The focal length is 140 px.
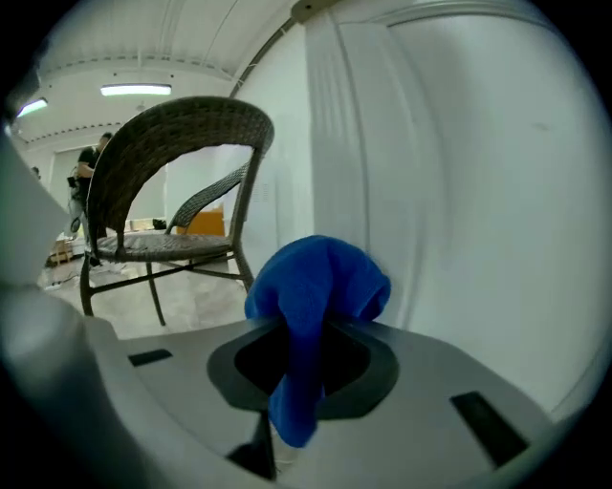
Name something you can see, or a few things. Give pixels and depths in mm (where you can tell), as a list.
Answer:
- blue cloth (320, 287): 97 mm
- white cabinet door (460, 192)

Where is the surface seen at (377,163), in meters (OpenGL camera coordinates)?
(0.050, 0.054, -0.088)

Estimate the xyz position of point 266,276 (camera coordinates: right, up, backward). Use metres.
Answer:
(-0.028, -0.025, -0.098)

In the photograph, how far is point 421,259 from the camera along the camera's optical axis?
0.08 m

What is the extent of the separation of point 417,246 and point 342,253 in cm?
5.2

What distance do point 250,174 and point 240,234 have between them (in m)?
0.13

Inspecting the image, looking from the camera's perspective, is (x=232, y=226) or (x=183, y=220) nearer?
(x=232, y=226)

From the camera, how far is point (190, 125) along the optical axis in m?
0.13

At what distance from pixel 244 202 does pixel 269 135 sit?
169mm

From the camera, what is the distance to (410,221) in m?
0.08

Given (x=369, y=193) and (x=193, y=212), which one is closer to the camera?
(x=369, y=193)

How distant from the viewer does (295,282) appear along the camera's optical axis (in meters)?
0.10

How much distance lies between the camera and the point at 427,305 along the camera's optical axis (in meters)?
0.07

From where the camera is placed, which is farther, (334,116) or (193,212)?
(193,212)

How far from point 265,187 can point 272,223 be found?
0.755 feet

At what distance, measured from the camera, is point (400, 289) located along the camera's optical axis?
89 millimetres

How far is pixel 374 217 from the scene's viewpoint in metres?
0.10

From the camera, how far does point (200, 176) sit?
5.333 feet
